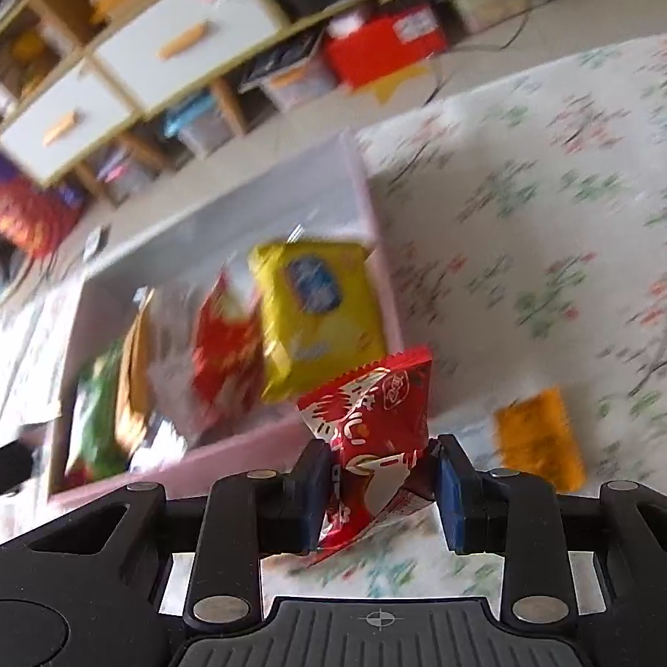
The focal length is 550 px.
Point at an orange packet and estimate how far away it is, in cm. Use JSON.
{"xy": [533, 433], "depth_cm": 21.9}
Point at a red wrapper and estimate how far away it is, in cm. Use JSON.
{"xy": [371, 413], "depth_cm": 12.1}
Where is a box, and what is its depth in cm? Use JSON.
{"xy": [488, 1], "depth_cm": 89.0}
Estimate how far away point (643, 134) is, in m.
0.28
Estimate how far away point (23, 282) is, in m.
1.39
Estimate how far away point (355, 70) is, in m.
0.99
